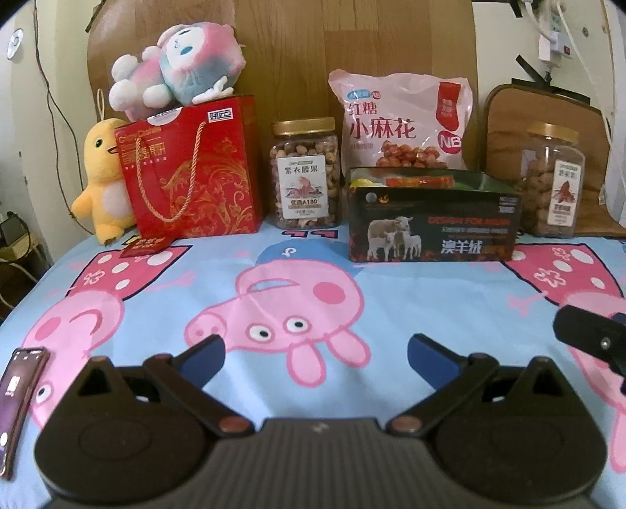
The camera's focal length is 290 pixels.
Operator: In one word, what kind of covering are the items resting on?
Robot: Cloth
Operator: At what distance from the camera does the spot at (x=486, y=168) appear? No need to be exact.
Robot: around 438 mm
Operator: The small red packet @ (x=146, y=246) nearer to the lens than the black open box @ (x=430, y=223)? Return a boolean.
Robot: false
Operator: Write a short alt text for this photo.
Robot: Snacks and plush toys lined up on a blue cartoon-print cloth in front of a robot gripper.
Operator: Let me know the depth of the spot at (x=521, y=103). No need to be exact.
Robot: around 358 mm
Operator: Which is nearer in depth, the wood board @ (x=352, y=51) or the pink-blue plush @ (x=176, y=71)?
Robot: the pink-blue plush
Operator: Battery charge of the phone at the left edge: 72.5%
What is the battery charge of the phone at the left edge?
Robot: 72.5%
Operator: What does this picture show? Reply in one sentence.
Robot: A dark gripper faces a row of snack packages, nut jars, a red gift bag and plush toys on a blue cartoon-print cloth, with a phone at the left edge.
